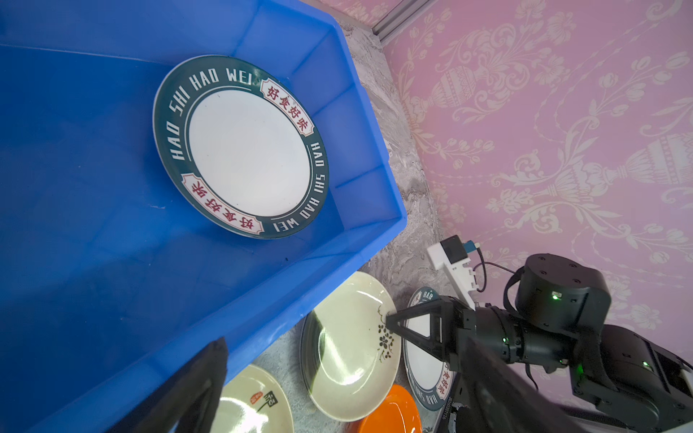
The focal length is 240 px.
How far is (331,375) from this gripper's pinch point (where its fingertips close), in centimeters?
23.1

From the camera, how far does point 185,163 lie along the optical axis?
201 mm

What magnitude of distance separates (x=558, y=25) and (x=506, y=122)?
16.9 centimetres

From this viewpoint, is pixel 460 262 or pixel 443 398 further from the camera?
pixel 443 398

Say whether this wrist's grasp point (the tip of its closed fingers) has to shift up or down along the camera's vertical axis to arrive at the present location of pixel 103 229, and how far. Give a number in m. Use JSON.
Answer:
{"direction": "up", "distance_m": 0.040}

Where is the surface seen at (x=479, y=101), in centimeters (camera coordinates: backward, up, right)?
(-55.9, 24.0, 31.0)

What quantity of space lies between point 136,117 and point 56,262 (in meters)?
0.11

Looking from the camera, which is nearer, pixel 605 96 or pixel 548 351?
pixel 548 351

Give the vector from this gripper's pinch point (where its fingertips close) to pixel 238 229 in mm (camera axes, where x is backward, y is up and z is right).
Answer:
(-117, 37, -92)

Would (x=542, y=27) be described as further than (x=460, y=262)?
Yes

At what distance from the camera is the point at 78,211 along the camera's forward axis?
0.534 ft

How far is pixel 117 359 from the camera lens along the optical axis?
16.3 centimetres

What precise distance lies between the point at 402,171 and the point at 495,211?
0.27m

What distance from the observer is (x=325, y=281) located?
0.604 ft

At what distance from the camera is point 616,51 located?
1.381 ft

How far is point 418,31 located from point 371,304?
0.61 metres

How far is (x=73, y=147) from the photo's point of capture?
168 millimetres

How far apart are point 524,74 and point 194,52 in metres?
0.59

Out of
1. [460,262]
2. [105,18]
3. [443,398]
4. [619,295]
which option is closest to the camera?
[105,18]

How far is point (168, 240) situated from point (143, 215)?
25mm

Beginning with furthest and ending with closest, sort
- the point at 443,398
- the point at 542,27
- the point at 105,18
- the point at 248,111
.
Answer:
the point at 542,27 → the point at 443,398 → the point at 248,111 → the point at 105,18

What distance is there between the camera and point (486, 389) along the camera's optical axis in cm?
7.9

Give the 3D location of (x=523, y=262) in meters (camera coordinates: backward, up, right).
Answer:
(-0.591, -0.113, 0.437)

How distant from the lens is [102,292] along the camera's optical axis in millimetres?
164

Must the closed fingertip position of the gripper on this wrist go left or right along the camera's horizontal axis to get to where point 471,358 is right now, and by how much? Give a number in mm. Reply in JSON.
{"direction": "right", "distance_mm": 47}

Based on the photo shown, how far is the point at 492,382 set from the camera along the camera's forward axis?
2.96 inches

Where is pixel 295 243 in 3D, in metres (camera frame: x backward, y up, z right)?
(-0.283, -0.034, -0.057)
